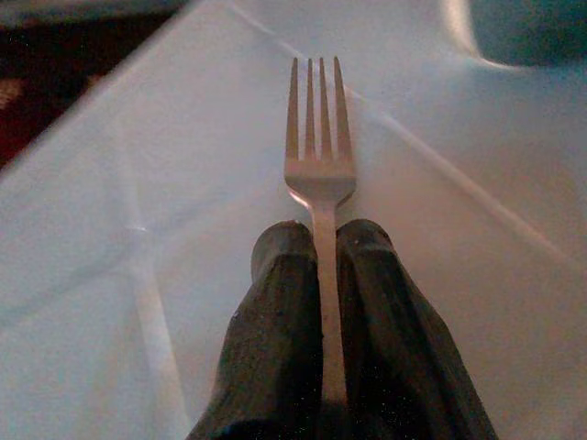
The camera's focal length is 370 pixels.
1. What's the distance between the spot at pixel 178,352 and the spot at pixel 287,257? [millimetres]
46 millimetres.
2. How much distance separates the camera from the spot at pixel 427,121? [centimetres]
13.3 centimetres.
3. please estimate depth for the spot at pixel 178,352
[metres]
0.097 metres.
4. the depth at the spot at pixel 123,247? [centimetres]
12.3 centimetres.
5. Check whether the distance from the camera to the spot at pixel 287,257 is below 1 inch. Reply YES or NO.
NO.
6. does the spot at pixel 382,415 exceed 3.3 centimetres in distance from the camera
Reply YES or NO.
YES.
